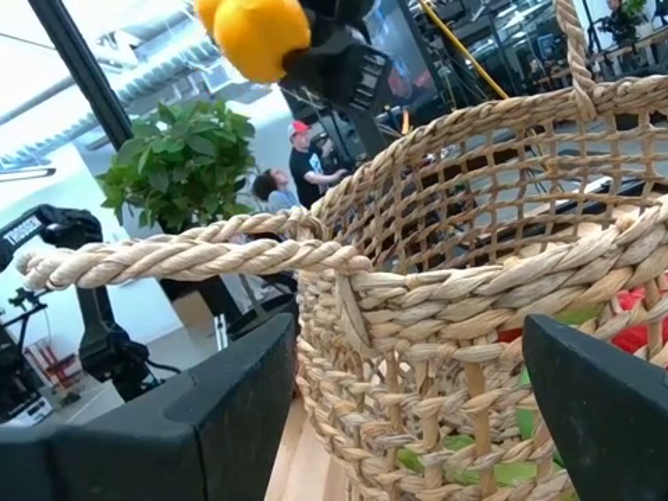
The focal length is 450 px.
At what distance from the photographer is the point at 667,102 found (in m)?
0.28

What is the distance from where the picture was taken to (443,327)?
14.9cm

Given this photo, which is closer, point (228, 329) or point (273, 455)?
point (273, 455)

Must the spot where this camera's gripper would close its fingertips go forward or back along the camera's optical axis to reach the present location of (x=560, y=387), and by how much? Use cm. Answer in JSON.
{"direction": "back", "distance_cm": 2.2}

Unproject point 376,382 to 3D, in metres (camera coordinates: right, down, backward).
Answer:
(0.019, 0.058, -0.201)

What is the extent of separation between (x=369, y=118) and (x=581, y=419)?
39.1 centimetres

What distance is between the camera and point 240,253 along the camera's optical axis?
13.0cm

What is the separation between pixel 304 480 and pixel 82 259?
0.38 metres

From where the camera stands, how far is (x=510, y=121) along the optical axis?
1.209ft

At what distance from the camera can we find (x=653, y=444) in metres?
0.06

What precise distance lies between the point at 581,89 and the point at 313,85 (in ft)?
0.70

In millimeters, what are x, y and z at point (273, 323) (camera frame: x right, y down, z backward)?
(-13, 16, -102)

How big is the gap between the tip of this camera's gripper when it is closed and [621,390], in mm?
48

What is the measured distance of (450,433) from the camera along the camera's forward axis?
16.9 centimetres

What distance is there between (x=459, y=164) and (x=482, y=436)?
11.44 inches

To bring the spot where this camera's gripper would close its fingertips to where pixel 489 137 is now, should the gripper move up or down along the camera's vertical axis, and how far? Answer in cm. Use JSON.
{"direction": "up", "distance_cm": 11.7}

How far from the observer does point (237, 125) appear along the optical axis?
2.121 feet

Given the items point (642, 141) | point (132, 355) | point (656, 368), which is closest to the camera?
point (656, 368)

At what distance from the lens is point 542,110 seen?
1.149ft

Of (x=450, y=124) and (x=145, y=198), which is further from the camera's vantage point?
(x=145, y=198)

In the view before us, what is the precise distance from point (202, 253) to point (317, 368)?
12.5 centimetres

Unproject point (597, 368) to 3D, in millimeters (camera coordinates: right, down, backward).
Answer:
(45, 20, -73)

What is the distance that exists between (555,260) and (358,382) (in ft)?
0.35

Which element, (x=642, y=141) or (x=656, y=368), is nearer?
(x=656, y=368)

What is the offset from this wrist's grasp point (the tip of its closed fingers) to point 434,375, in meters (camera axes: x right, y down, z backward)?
(0.016, 0.026, -0.053)

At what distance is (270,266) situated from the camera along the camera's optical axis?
0.14 m

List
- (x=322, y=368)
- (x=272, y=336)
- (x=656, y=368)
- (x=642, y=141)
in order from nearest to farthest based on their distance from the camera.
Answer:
(x=656, y=368) < (x=272, y=336) < (x=322, y=368) < (x=642, y=141)
